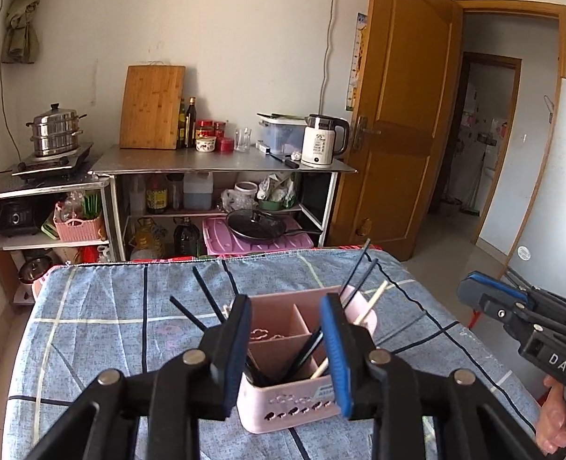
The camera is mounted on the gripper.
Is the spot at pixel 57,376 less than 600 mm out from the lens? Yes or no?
Yes.
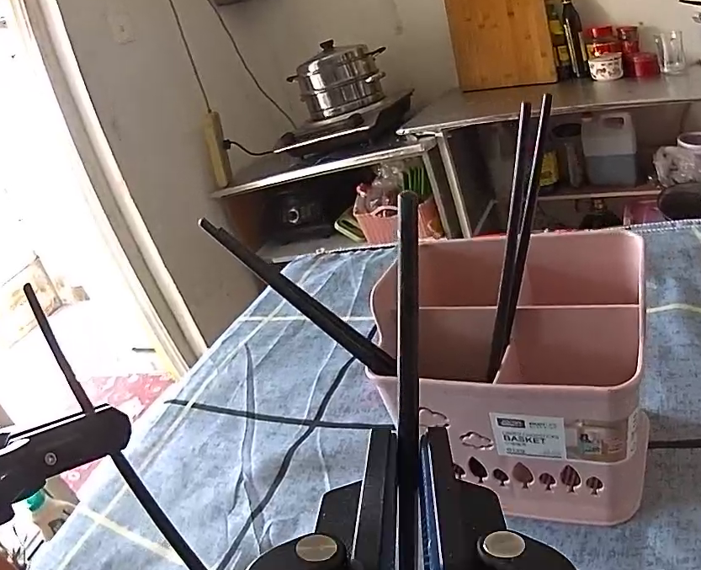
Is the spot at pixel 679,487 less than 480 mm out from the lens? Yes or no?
Yes.
